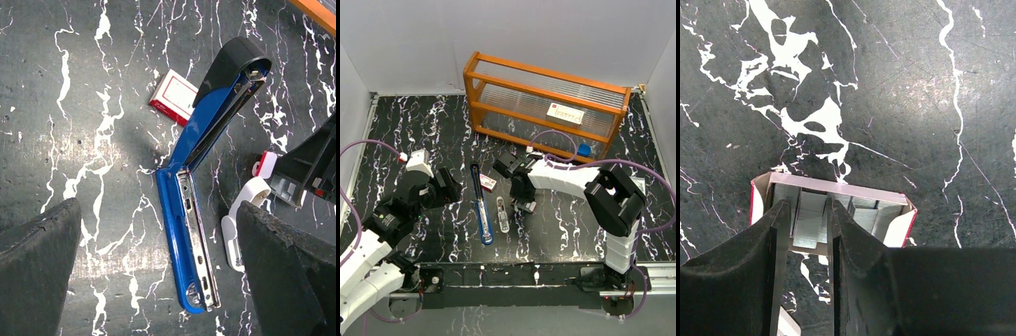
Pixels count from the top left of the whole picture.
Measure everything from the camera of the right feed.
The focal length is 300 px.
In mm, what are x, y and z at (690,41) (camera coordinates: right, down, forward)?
(-66, -53, 121)

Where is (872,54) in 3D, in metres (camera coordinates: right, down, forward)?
(0.010, -0.047, 0.127)

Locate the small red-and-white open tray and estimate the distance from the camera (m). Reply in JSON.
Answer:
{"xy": [840, 190], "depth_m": 0.149}

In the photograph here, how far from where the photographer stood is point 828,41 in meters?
0.124

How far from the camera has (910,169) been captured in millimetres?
152

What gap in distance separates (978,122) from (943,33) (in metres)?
0.043

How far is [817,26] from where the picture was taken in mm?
121

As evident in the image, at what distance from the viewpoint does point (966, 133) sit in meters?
0.144

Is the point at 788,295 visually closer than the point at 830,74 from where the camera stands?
No

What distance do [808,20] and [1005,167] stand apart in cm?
11.4

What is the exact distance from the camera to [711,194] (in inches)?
6.13

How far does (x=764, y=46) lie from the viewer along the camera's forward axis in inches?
4.87

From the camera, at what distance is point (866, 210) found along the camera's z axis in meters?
0.150

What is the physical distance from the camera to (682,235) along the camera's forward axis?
16.8 centimetres

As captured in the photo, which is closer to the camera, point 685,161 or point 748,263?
point 748,263

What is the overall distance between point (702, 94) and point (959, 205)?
0.453 ft

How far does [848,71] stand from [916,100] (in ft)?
0.107

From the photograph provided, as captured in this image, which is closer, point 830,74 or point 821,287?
point 830,74
